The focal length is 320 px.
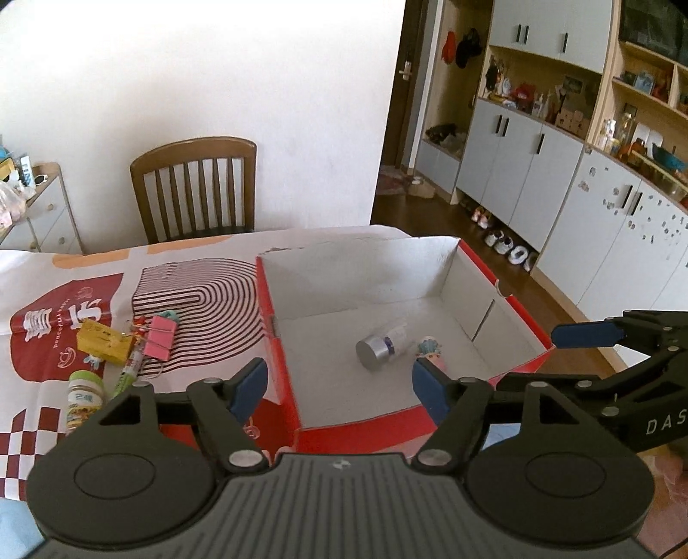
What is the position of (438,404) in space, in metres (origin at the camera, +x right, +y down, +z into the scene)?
(0.036, 0.043, 0.109)

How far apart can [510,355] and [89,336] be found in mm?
511

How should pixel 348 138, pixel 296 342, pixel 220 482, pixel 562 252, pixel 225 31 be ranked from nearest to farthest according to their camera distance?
pixel 220 482
pixel 296 342
pixel 225 31
pixel 348 138
pixel 562 252

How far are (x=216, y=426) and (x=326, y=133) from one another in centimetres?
121.8

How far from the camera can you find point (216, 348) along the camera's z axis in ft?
1.22

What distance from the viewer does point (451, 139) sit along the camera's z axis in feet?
8.32

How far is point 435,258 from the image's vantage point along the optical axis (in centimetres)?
44.0

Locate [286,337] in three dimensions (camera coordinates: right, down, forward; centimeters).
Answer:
(-6.8, 6.4, 40.1)

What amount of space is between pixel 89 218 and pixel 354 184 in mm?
1105

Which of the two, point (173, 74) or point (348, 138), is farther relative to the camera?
point (348, 138)

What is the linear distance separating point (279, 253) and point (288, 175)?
92.7 cm

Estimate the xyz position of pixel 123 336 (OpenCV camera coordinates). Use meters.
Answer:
(-0.263, 0.061, 0.324)

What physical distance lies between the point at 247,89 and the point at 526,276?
1.96m

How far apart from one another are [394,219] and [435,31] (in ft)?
5.95

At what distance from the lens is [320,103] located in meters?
1.03

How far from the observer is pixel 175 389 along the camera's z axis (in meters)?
0.32

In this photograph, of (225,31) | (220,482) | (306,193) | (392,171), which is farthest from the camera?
(392,171)

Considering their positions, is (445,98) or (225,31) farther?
(445,98)

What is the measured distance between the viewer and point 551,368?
4.442 ft

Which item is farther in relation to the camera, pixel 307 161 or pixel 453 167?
pixel 453 167

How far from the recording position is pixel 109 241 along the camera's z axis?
3.395 ft

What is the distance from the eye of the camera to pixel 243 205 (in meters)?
1.15

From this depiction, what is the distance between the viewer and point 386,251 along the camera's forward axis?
40.8 centimetres
